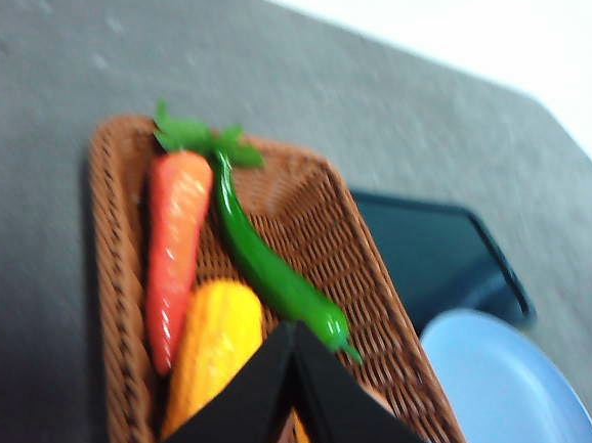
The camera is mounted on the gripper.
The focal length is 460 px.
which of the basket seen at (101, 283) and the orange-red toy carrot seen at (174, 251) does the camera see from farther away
The orange-red toy carrot

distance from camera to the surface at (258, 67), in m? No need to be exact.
0.57 meters

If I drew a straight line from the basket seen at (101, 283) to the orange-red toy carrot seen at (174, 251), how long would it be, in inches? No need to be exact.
2 inches

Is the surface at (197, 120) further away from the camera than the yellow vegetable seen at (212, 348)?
Yep

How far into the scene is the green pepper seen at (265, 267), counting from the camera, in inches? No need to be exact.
13 inches

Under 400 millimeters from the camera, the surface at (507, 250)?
Nope

